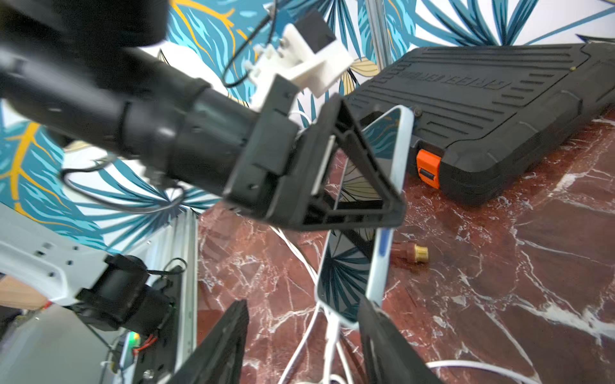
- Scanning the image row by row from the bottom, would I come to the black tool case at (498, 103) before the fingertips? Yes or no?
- No.
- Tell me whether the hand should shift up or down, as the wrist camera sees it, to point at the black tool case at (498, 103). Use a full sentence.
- In image space, the end effector points at the black tool case after moving up.
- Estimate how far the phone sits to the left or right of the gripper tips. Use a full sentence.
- Laterally, the phone lies away from the gripper tips by 3.2 centimetres to the right.
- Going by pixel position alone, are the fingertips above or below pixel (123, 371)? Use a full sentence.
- In the photo, the fingertips are above pixel (123, 371).
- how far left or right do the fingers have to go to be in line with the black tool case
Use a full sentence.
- Centering the tool tip on the black tool case calls for a sideways translation of 27.1 centimetres to the right.
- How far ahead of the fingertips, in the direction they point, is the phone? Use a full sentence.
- The remaining forward travel before the fingers are even with the phone is 3.9 centimetres.
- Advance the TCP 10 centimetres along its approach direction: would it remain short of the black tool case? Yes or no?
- yes
